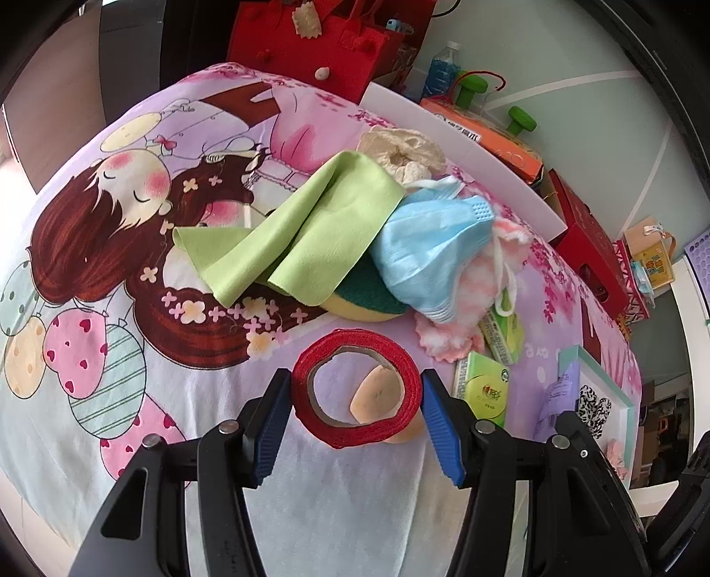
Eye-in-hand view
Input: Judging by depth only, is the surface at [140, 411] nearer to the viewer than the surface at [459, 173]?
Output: Yes
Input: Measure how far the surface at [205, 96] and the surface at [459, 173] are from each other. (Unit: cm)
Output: 33.9
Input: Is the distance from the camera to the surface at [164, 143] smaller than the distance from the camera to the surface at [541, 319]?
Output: Yes
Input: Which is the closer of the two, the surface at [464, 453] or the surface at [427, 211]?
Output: surface at [464, 453]
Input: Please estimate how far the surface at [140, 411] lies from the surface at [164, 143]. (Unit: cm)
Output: 21.1
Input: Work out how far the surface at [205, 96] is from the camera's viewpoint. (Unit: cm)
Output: 20.0
